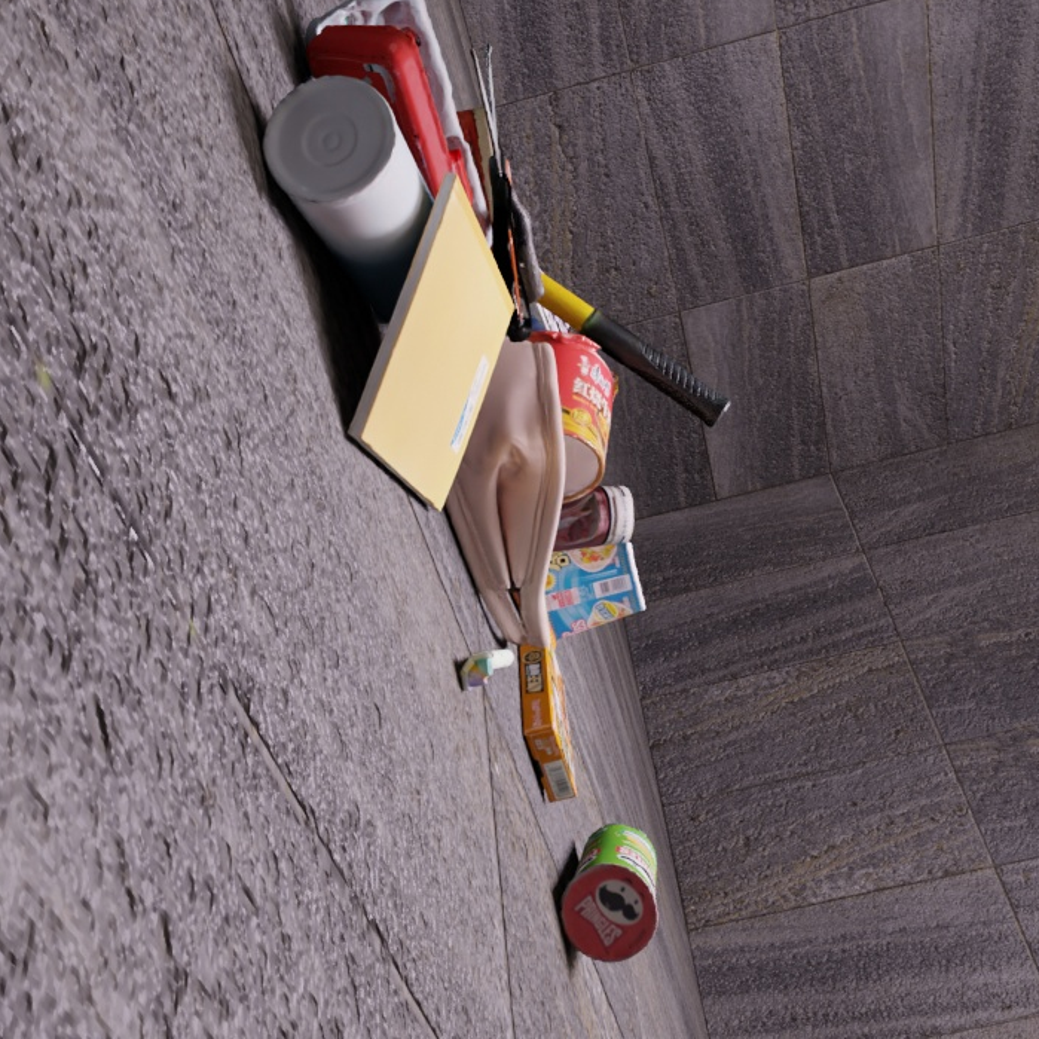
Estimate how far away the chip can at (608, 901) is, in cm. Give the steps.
Opposite edges: (608, 824), (608, 962)
Real size across the view ≈ 11.3 cm
Size in the image = 962 − 824 = 138 px
Focal length ≈ 1360 px
Distance = focal length × real size ÷ size in the image = 1360 × 11.3 ÷ 138 = 111.4 cm
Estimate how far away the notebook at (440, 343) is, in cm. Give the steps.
Opposite edges: (457, 177), (438, 509)
Real size across the view ≈ 18.9 cm
Size in the image = √((457 − 438)² + (509 − 177)²) = 333 px
Distance = focal length × real size ÷ size in the image = 1360 × 18.9 ÷ 333 = 77.2 cm
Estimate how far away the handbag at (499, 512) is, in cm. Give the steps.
Opposite edges: (530, 341), (509, 641)
Real size across the view ≈ 23.2 cm
Size in the image = √((530 − 509)² + (641 − 341)²) = 301 px
Distance = focal length × real size ÷ size in the image = 1360 × 23.2 ÷ 301 = 104.8 cm
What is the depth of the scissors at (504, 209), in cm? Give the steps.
Opposite edges: (476, 50), (532, 335)
Real size across the view ≈ 20.5 cm
Size in the image = √((532 − 476)² + (335 − 50)²) = 290 px
Distance = focal length × real size ÷ size in the image = 1360 × 20.5 ÷ 290 = 96.1 cm
